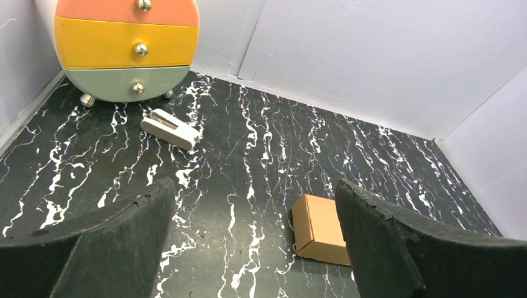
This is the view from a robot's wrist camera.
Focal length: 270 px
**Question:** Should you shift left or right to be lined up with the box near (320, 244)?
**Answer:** Right.

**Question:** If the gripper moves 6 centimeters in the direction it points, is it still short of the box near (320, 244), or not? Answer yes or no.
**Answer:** Yes.

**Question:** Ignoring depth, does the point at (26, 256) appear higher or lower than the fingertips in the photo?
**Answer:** Lower.

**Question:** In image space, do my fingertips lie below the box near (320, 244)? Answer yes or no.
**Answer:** No.

